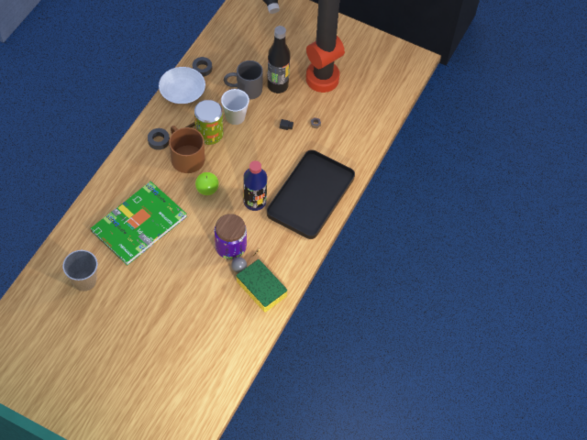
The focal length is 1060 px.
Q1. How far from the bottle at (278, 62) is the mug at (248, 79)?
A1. approx 0.16 m

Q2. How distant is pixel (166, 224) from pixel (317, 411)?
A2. ~0.90 m

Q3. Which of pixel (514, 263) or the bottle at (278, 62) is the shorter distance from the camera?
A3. Going with the bottle at (278, 62).

